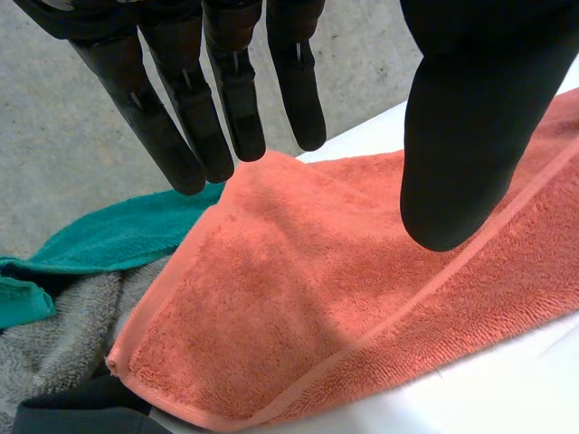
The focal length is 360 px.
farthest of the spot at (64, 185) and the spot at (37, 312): spot at (64, 185)
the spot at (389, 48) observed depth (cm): 68
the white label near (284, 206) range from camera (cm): white label not found
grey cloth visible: YES
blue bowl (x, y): not in this picture
